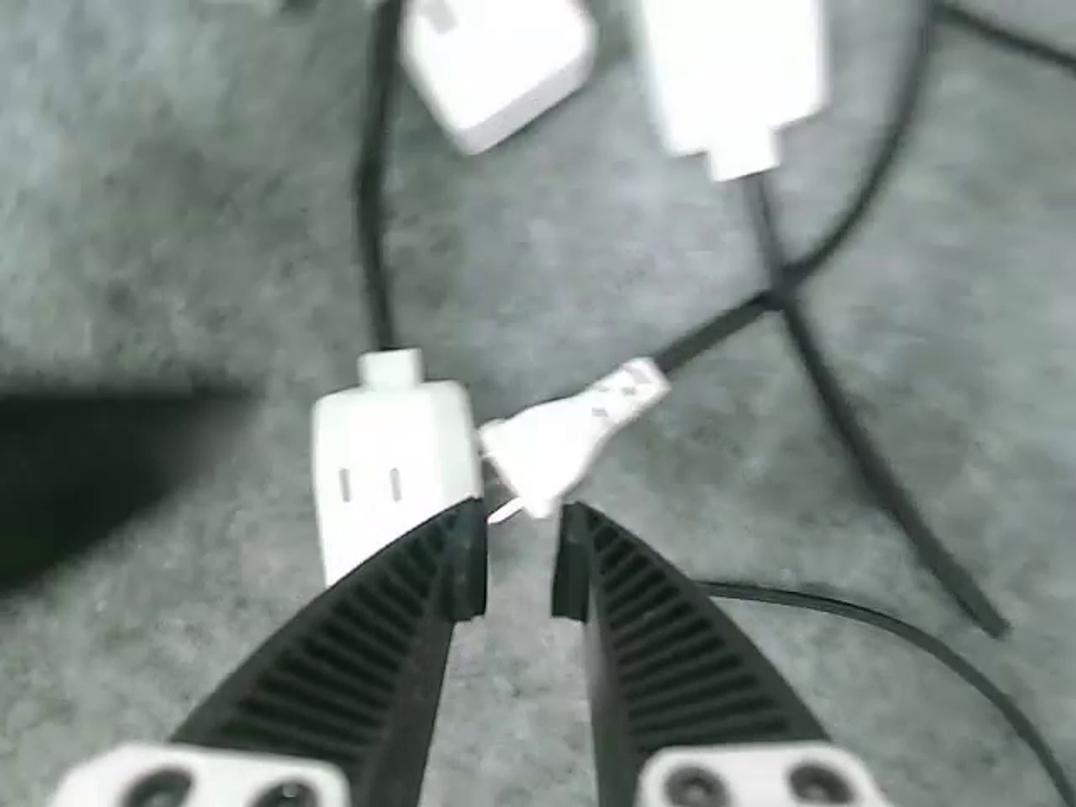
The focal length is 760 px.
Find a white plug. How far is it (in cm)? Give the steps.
Position in the image: (397, 463)
Endpoints: (314, 473), (476, 455)
Span in the image = sqrt((476 - 314)^2 + (473 - 455)^2) = 163 px
True span ≈ 3.3 cm
Distance = focal length * true span / span in the image = 760 * 3.3 / 163 = 15.4 cm
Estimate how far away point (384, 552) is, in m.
0.108
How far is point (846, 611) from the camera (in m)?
0.182
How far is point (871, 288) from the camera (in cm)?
17.2
